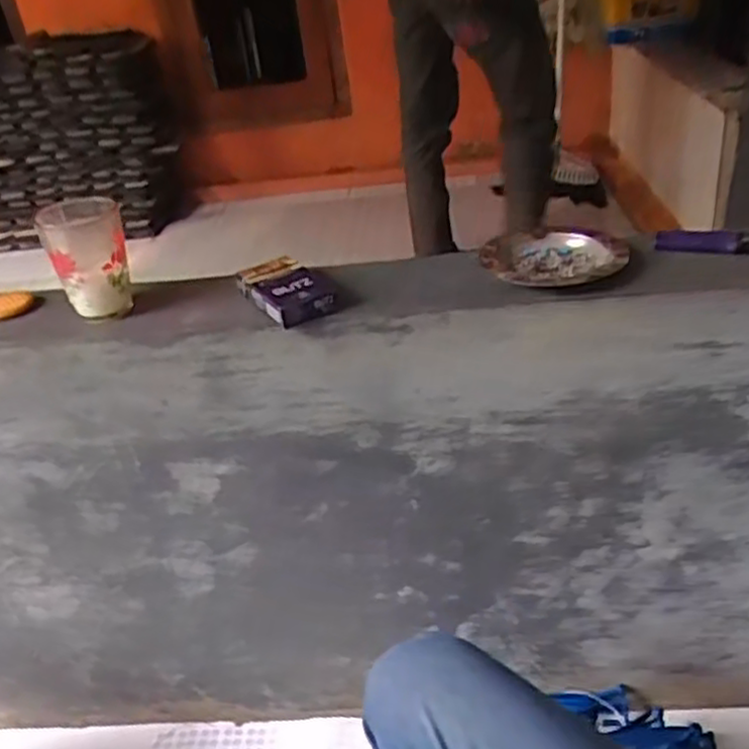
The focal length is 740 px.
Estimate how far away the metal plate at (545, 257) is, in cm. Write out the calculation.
Edge pixels: (479, 257), (629, 257)
Actual size ~ 12.7 cm
Size in the image = 629 - 479 = 150 px
Depth = focal length * actual size / size in the image = 740 * 12.7 / 150 = 62.7 cm
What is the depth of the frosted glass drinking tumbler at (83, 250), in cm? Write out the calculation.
Edge pixels: (73, 198), (97, 318)
Actual size ~ 10.8 cm
Size in the image = sqrt((97 - 73)**2 + (318 - 198)**2) = 122 px
Depth = focal length * actual size / size in the image = 740 * 10.8 / 122 = 65.5 cm
